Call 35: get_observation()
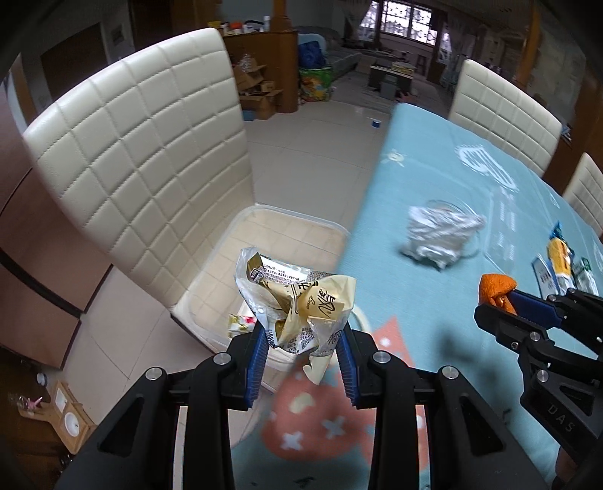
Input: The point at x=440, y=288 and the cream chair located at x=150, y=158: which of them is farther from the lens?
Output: the cream chair located at x=150, y=158
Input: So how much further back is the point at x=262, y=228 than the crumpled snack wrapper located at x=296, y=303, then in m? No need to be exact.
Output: 0.39 m
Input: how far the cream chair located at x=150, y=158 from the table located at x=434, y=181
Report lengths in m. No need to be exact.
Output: 0.44 m
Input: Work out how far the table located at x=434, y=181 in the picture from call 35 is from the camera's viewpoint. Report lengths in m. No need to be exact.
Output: 0.28 m
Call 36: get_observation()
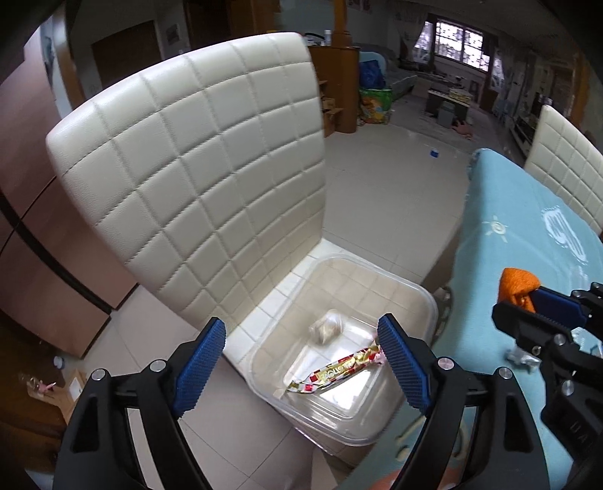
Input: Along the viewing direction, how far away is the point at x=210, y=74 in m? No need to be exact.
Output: 0.20 m
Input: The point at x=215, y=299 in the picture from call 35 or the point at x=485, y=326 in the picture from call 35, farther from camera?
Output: the point at x=215, y=299 in the picture from call 35
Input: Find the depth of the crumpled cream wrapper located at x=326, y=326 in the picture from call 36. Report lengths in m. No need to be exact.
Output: 0.46 m
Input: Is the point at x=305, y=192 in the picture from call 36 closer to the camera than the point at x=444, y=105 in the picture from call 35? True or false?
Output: true
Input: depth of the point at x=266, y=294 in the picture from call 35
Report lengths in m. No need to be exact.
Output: 0.11 m
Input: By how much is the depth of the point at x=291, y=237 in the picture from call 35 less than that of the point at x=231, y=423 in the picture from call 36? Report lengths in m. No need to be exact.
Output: 0.24 m
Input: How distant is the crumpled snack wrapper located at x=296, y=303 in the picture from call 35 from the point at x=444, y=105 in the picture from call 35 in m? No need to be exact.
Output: 4.25 m
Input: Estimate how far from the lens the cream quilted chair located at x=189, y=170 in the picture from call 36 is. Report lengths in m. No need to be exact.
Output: 0.24 m
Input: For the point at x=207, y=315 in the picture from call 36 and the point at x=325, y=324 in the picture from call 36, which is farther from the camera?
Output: the point at x=325, y=324 in the picture from call 36
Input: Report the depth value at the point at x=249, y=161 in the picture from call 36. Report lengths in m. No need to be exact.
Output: 0.31 m
